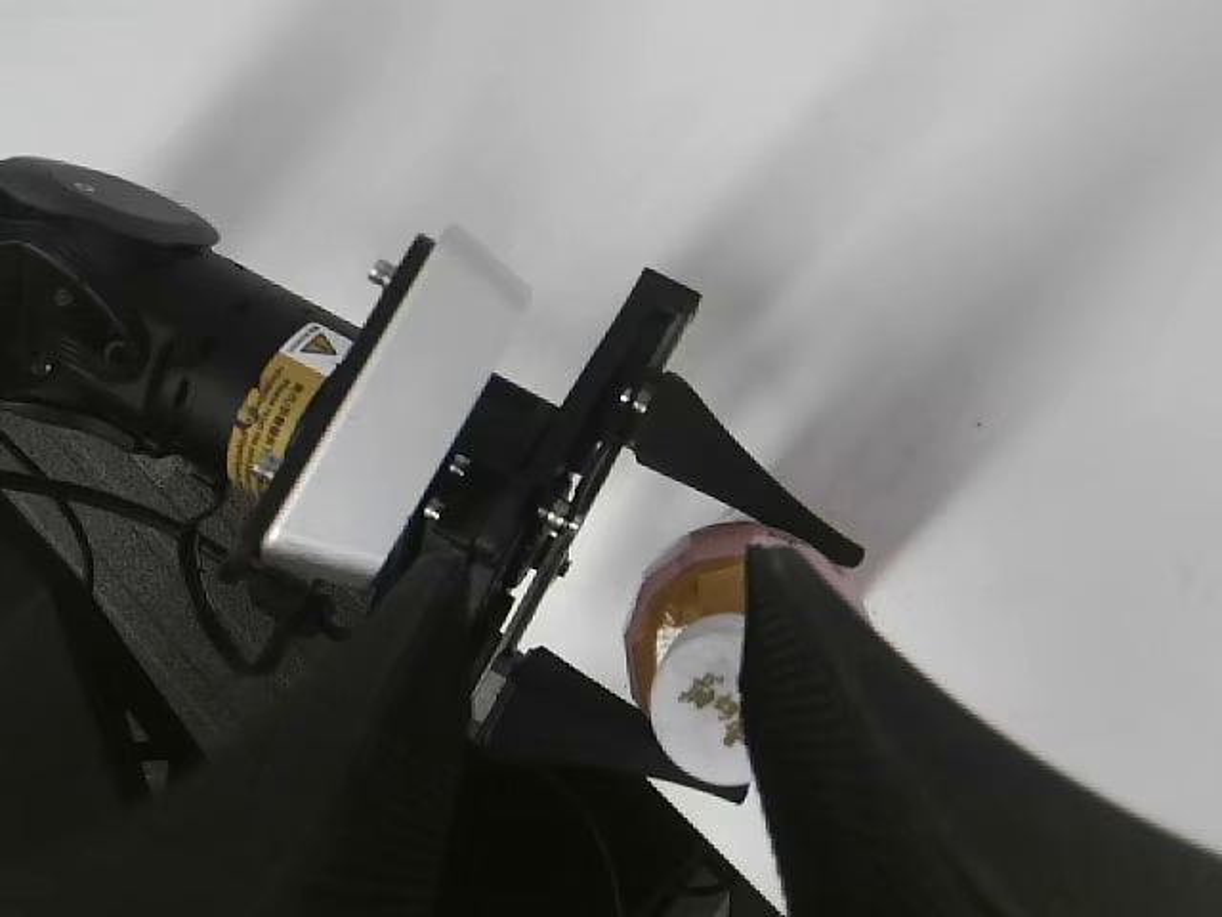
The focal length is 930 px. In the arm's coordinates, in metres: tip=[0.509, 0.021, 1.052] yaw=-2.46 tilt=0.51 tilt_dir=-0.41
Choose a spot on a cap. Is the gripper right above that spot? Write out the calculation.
Cap: pixel (705, 702)
Going straight down, the gripper lands at: (713, 536)
Offset right in the image ≈ 0.005 m
Offset up in the image ≈ -0.026 m
Image right, in the arm's axes = (cos(yaw), sin(yaw)) = (cos(-2.46), sin(-2.46)) = (-0.777, -0.630)
Image up, in the arm's axes = (-sin(yaw), cos(yaw)) = (0.630, -0.777)
Move = offset right × image right + offset up × image up = 0.005 × (-0.777, -0.630) + (-0.026) × (0.630, -0.777) = (-0.020, 0.017) m
Goal = tip + move = (0.509, 0.021) + (-0.020, 0.017) = (0.489, 0.038) m
Distance to move = √((-0.020)² + 0.017²) = 0.026 m
Lined up (within 0.02 m)? 0.026 ≥ 0.02, so no
